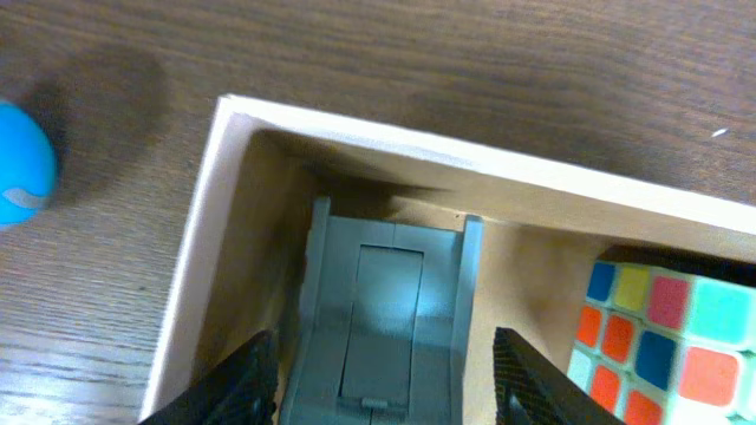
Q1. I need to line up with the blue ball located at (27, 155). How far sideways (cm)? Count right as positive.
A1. -13.5

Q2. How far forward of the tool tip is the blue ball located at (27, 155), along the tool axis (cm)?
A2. 7.0

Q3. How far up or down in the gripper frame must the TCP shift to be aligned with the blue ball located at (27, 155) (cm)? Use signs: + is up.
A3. 3.0

